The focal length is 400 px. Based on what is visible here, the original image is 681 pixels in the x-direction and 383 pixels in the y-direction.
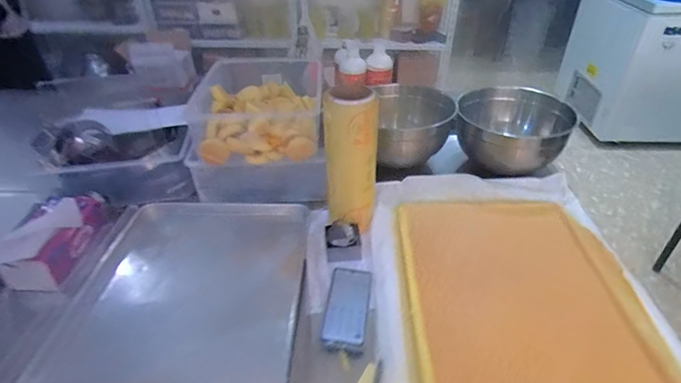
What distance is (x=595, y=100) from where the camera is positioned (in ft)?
7.592

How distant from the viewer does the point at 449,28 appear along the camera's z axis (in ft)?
8.588

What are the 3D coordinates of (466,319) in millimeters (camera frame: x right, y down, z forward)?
(215, 219, 689)

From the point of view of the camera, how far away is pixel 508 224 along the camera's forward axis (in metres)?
0.864

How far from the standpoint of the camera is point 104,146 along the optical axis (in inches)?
35.80

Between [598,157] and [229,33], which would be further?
[229,33]

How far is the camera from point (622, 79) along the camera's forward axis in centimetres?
218.6

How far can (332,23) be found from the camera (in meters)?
2.634

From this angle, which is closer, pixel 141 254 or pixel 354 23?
pixel 141 254

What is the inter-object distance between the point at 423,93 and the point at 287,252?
0.603 m

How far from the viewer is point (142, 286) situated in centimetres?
76.7

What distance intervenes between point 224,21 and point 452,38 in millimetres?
1500

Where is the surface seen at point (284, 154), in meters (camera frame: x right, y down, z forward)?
(-0.120, -0.081, 0.870)

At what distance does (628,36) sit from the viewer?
7.101 ft

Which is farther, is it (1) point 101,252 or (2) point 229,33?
(2) point 229,33

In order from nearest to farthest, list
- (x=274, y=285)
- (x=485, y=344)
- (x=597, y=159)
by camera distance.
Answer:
(x=485, y=344) < (x=274, y=285) < (x=597, y=159)

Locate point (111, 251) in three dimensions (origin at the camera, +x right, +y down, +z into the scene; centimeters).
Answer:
(-45.9, 11.9, 81.0)

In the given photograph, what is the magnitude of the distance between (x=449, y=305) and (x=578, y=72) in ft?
7.684

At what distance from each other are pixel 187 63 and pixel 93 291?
82.72 inches

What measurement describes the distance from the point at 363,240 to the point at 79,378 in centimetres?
51.3

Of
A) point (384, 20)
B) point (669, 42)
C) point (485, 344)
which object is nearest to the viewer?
point (485, 344)

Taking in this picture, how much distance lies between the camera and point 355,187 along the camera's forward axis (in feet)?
2.576

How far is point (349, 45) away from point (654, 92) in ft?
6.180
